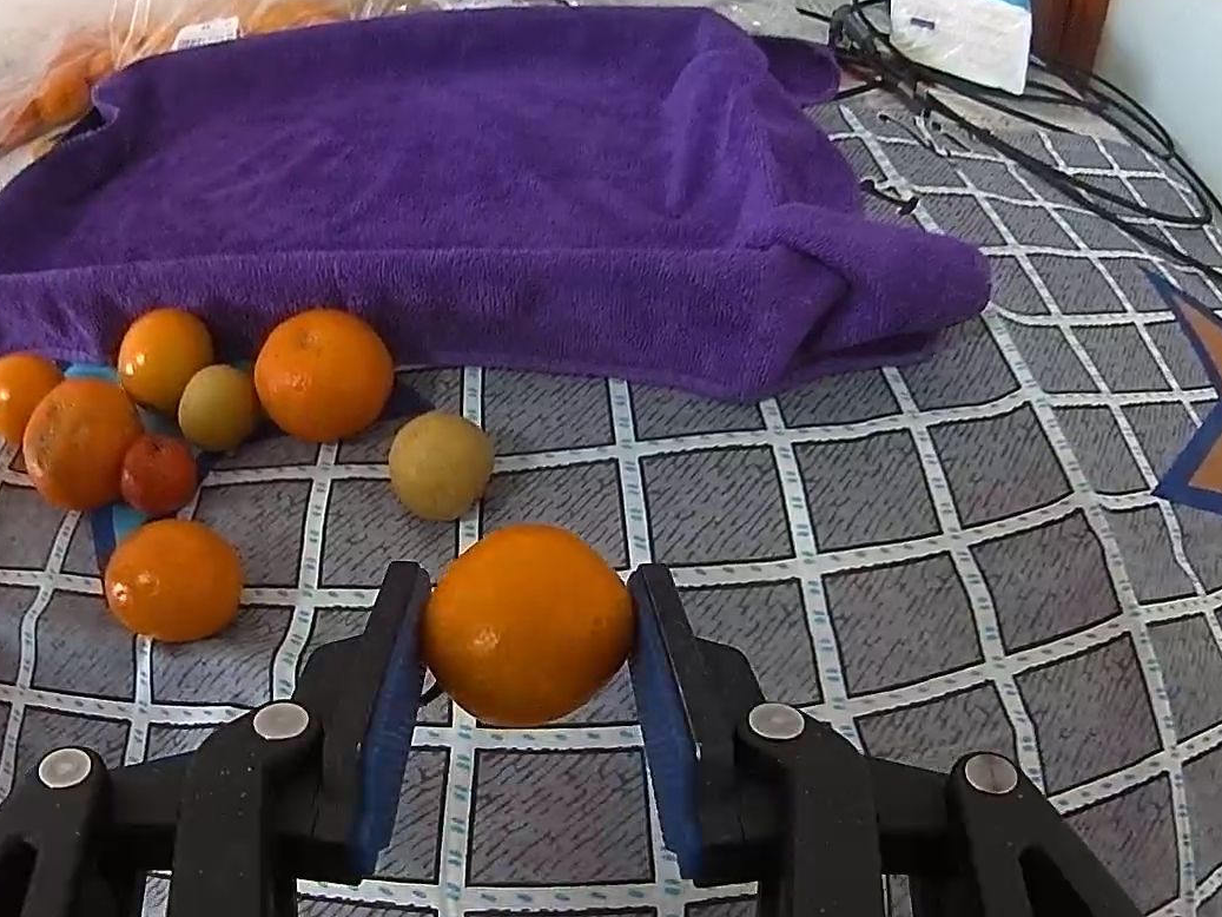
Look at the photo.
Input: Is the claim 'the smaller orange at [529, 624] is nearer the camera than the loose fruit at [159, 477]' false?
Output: no
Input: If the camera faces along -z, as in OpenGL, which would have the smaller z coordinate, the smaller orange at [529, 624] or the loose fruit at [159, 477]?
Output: the loose fruit
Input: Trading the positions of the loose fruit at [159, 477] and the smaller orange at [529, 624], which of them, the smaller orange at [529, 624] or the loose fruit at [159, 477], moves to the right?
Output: the loose fruit
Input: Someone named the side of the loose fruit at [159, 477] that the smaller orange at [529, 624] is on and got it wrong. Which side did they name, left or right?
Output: left
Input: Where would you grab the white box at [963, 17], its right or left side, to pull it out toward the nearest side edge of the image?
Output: right
